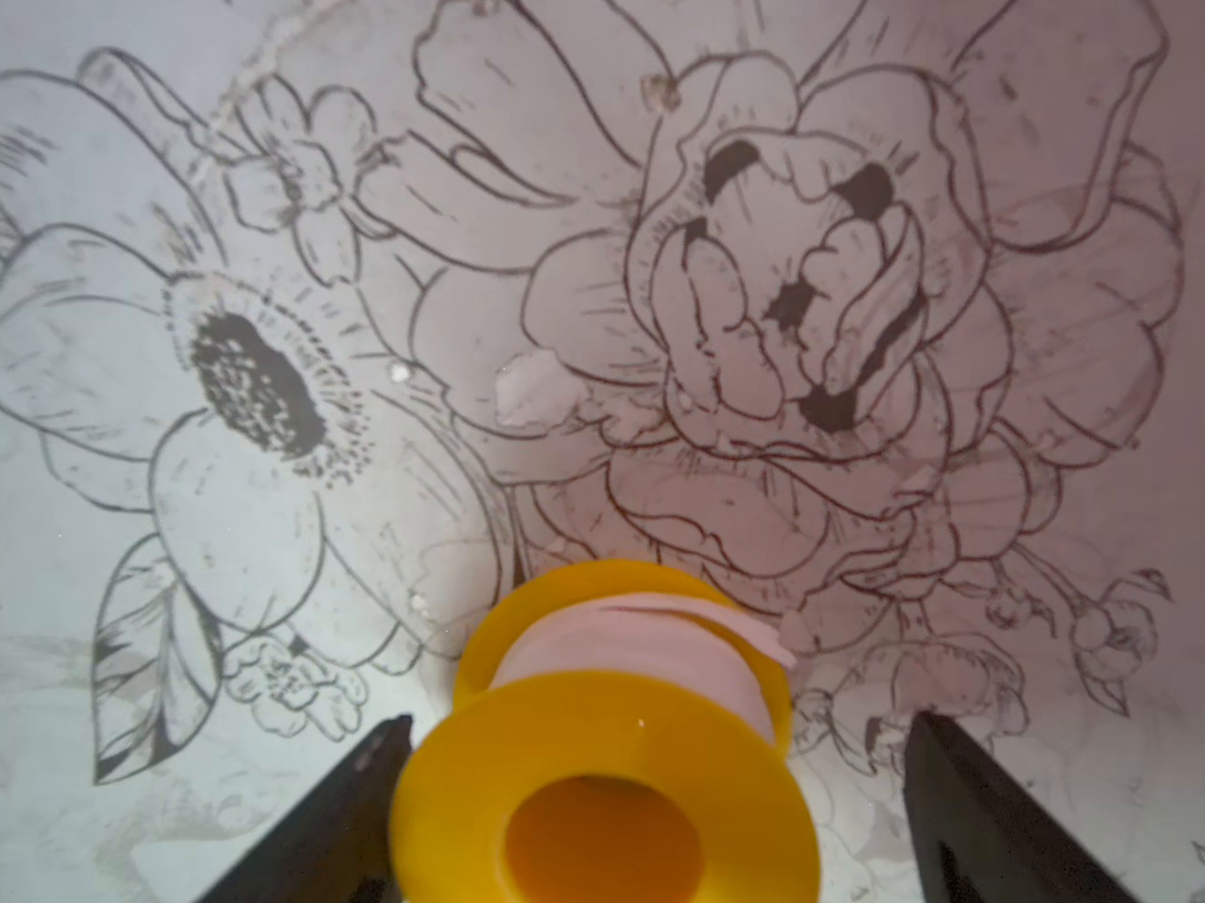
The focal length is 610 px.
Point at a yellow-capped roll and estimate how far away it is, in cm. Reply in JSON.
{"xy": [656, 877], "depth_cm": 8.9}
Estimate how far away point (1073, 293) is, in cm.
8.7
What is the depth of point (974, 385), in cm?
9.0
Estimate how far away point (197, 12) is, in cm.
8.1
